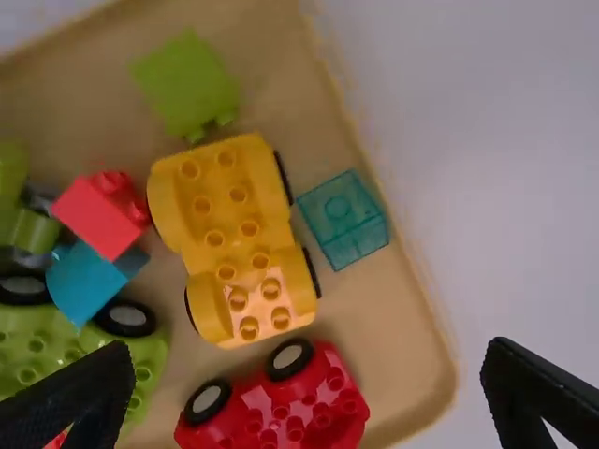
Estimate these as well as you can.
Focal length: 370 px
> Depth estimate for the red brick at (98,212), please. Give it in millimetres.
Roughly 147 mm
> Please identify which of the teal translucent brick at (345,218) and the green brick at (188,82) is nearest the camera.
The green brick
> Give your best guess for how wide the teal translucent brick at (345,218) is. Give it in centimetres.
Roughly 3.7 cm
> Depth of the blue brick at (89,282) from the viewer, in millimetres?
Roughly 152 mm
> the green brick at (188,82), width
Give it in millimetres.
Roughly 35 mm
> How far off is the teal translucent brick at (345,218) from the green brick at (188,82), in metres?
Roughly 0.094 m
